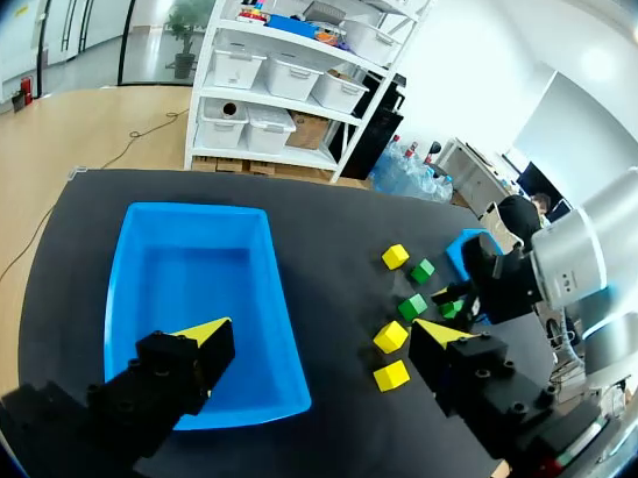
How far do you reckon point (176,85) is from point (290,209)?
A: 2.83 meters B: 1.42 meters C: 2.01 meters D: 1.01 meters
A: 2.83 meters
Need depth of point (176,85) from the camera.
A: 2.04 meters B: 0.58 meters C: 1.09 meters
A: 2.04 meters
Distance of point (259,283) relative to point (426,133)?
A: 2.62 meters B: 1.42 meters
A: 2.62 meters
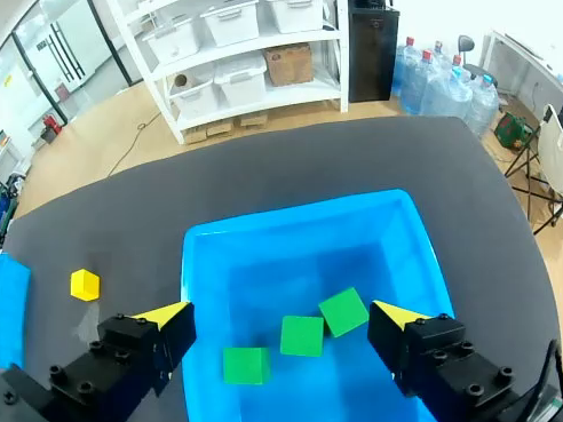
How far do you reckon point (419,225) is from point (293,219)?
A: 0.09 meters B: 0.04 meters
A: 0.09 meters
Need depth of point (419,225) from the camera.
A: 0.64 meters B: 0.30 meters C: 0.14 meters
C: 0.14 meters
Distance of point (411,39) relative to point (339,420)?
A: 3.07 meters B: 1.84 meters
B: 1.84 meters
